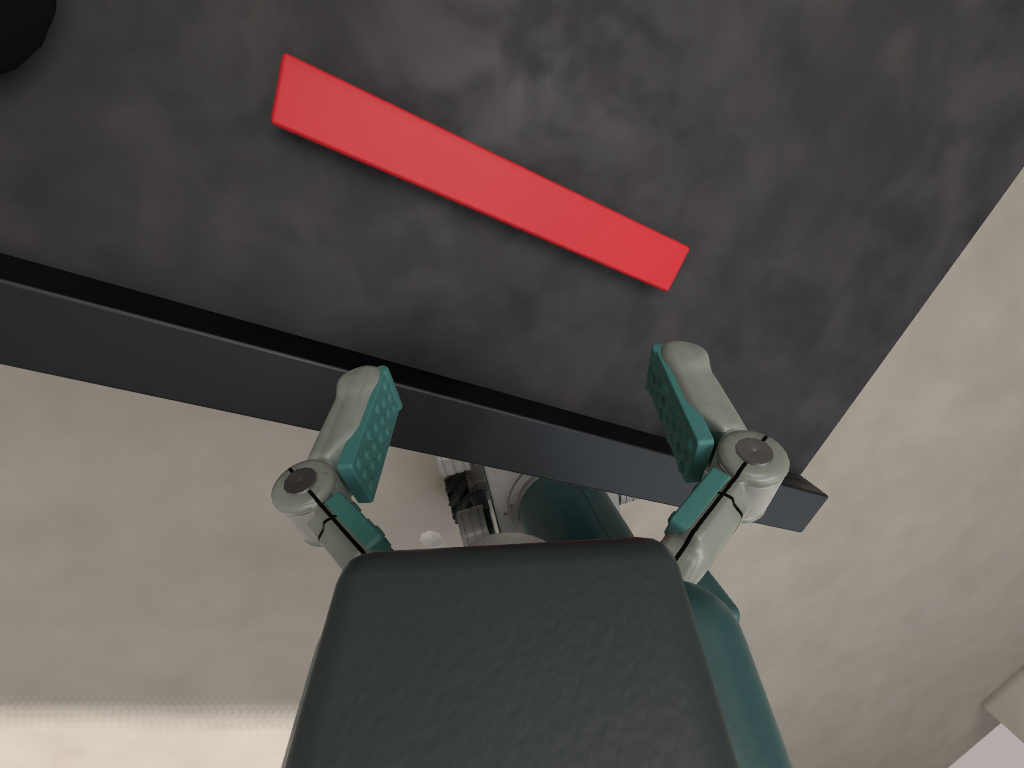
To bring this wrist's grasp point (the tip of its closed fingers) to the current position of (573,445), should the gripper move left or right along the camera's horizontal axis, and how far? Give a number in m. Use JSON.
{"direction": "right", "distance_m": 0.037}

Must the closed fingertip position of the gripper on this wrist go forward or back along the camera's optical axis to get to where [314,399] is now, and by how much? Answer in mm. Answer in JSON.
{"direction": "forward", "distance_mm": 103}

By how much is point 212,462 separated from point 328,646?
136.9 cm

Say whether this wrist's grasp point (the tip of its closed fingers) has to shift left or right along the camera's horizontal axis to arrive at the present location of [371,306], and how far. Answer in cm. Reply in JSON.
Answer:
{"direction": "left", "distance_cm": 8.1}

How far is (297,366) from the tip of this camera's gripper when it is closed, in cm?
14.4

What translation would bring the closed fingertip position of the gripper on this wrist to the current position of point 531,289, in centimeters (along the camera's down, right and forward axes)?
(-5.3, 0.9, 13.4)

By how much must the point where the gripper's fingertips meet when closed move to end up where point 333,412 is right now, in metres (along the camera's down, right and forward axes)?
(0.010, -0.046, -0.015)

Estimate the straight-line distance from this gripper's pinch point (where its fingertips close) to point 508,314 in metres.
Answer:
0.143

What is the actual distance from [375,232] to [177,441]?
119.8 cm

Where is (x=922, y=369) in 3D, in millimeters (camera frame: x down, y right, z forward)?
(-54, 1517, 1582)

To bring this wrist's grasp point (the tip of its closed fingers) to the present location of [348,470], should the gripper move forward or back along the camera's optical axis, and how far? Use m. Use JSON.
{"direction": "back", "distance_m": 0.027}

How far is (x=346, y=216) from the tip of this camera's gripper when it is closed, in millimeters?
154

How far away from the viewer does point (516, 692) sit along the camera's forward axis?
0.031 m

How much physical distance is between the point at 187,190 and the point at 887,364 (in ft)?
6.572

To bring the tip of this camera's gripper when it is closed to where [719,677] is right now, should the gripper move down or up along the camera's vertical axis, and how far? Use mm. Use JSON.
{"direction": "down", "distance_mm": 36}

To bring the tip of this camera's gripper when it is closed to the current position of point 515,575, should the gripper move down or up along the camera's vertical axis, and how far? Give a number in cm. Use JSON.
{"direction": "down", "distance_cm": 2.0}

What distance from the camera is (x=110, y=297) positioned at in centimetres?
19.4

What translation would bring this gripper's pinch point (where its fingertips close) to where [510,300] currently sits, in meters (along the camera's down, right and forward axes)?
(-0.047, -0.003, 0.135)

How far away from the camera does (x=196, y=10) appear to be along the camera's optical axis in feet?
0.575

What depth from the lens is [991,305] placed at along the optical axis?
1.522 meters
